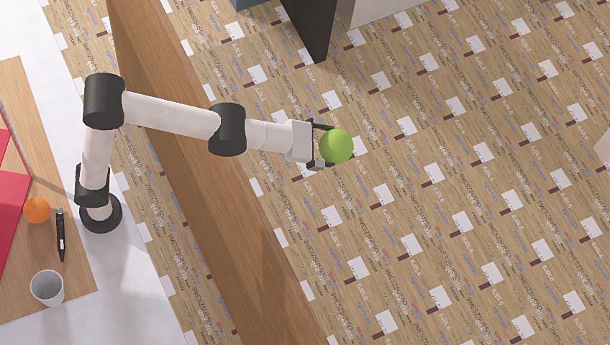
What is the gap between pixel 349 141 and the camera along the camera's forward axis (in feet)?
6.156

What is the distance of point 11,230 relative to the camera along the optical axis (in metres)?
2.129

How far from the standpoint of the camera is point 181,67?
82.45 inches

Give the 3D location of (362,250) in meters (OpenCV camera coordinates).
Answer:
(0.192, 0.262, 3.127)

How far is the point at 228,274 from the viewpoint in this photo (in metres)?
2.670

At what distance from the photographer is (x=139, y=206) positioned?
10.268 feet

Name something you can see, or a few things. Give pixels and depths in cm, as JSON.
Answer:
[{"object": "cup", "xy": [47, 287], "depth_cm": 208.1}]

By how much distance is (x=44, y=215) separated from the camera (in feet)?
6.932

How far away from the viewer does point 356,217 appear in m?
3.176

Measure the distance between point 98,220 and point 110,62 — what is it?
1.347 m

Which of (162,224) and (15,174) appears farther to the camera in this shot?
(162,224)

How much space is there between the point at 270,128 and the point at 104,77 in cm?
33.0

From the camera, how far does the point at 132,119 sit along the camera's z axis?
66.36 inches

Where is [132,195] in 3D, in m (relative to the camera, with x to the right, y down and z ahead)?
(-0.581, 0.079, 3.144)

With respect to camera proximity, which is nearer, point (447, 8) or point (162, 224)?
point (162, 224)

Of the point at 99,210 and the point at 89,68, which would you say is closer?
the point at 99,210

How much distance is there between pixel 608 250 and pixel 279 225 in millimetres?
1134

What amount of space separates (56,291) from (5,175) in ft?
1.032
